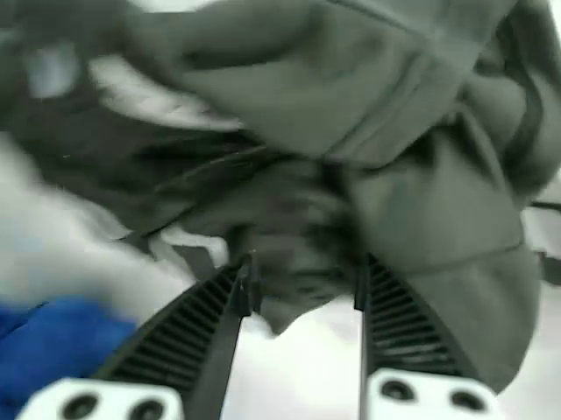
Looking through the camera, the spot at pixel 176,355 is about 8.6 cm away.
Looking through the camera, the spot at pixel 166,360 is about 8.6 cm away.
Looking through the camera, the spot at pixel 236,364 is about 21.7 cm away.
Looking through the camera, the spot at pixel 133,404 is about 7.0 cm away.
